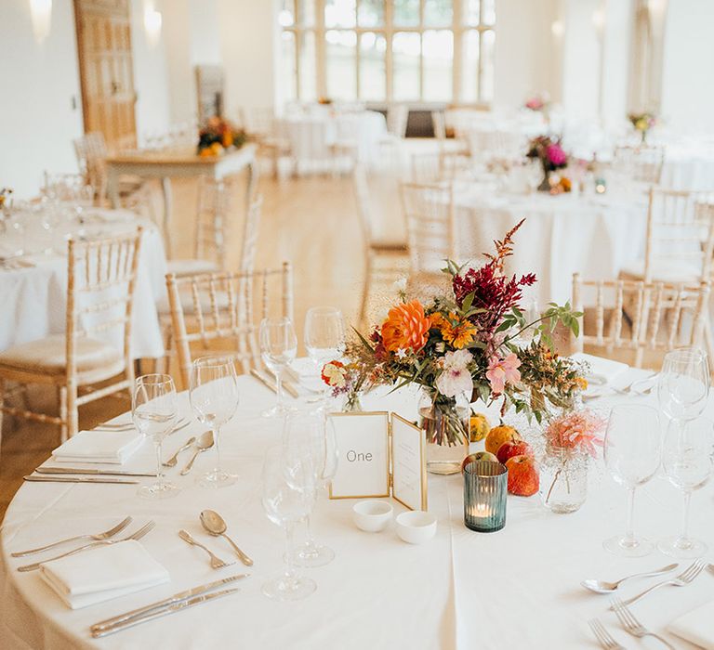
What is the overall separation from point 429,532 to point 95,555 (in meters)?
0.55

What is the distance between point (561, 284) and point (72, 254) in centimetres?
298

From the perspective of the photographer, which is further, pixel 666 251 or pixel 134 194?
pixel 134 194

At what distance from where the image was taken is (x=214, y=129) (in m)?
8.06

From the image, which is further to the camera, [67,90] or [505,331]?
[67,90]

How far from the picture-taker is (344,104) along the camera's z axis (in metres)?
15.4

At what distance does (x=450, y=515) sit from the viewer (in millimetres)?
1662

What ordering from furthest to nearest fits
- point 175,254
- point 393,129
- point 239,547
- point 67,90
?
point 393,129 > point 67,90 > point 175,254 > point 239,547

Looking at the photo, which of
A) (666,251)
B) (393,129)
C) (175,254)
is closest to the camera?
(666,251)

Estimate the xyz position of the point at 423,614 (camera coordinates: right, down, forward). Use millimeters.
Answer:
(98, 428, 1356)

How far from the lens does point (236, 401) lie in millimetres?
1857

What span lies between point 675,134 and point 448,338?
8.25 metres

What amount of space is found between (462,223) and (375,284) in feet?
2.45

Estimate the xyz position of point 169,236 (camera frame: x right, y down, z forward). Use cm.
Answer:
(-153, -73, 752)

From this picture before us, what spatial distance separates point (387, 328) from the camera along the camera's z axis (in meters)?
1.67

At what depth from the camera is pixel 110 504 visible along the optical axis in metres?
1.75

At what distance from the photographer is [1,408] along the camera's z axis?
11.9ft

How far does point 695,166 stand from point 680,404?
609cm

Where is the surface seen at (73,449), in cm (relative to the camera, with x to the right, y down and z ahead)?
(-60, 26, 195)

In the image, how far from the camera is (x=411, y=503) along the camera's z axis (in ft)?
5.49

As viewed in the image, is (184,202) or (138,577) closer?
(138,577)

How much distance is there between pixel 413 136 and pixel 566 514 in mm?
17129

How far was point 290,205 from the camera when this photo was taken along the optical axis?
1090cm
